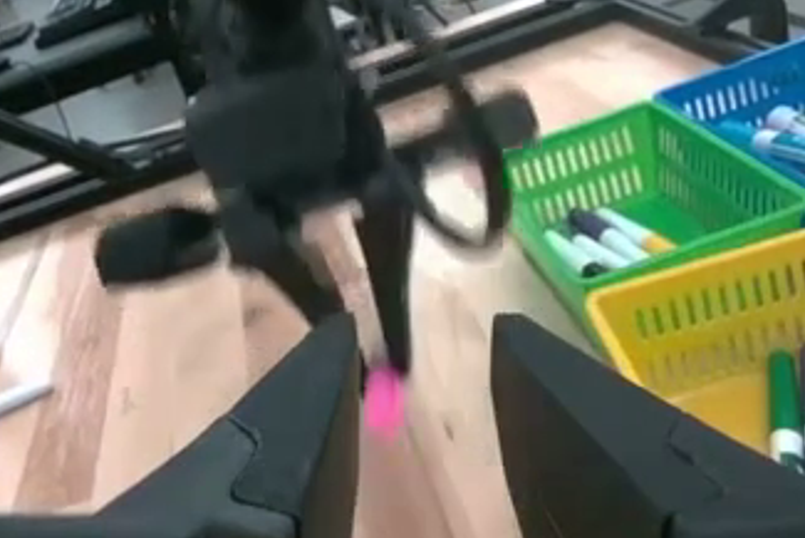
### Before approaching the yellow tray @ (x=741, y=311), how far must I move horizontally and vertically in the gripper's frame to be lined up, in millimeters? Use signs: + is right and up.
153, -104

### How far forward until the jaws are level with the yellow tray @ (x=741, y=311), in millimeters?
200

